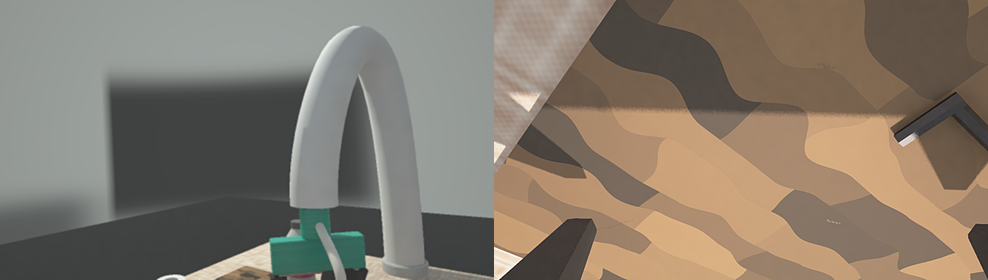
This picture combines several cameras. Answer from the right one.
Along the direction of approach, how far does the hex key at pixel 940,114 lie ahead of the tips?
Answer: 0.8 centimeters
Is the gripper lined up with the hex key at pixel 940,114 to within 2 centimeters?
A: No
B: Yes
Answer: A
